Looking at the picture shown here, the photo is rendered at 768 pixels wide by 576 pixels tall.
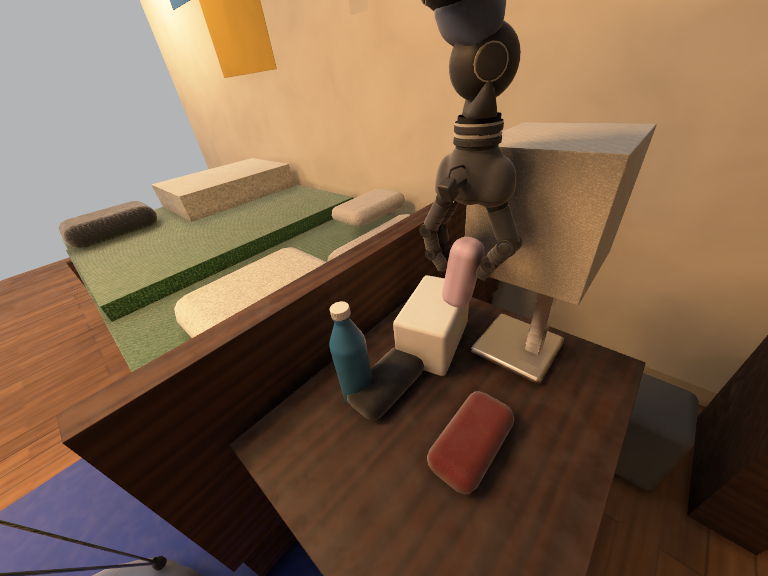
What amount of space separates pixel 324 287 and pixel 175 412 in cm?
35.2

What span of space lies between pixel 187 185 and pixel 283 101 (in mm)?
843

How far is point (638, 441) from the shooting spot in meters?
0.94

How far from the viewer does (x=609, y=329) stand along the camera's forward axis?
134.2 cm

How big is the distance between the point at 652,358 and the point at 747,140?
0.83 meters

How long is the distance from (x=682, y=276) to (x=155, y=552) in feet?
6.61

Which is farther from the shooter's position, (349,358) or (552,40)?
(552,40)

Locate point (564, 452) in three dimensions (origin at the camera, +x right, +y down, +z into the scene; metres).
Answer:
(0.310, 0.283, 0.528)

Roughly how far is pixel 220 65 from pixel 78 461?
2644 mm

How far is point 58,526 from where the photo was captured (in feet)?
3.58

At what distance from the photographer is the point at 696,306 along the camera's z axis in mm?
1096

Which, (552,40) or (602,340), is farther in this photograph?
(602,340)

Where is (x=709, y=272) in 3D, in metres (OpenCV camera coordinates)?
(1.090, -0.052, 1.027)

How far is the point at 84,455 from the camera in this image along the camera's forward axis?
0.45 metres

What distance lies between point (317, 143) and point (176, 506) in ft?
6.55

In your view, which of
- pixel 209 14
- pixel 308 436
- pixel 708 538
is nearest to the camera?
pixel 308 436

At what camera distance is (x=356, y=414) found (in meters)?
0.62

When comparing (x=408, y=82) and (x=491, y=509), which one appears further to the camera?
(x=408, y=82)

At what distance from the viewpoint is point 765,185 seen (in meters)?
0.86

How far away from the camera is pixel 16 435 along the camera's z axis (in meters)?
1.44

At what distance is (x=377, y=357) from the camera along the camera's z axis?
0.74 meters

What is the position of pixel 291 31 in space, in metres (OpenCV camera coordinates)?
(-0.519, -1.438, 1.720)

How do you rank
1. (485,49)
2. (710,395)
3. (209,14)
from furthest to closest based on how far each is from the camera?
(209,14)
(710,395)
(485,49)
